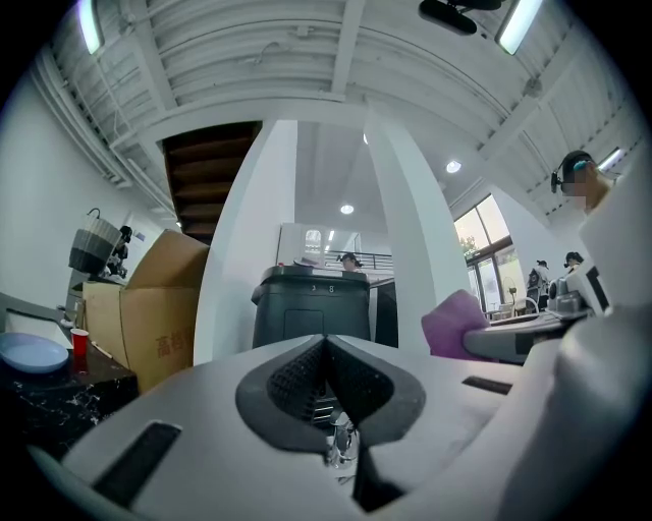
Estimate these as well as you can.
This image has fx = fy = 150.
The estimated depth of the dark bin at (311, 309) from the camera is 24.0 in.
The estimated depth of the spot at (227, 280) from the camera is 24.4 in.
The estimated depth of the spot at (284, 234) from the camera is 71.2 in.
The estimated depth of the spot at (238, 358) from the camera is 2.6 in.
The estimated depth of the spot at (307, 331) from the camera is 22.6 in.
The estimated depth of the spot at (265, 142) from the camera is 35.4 in.
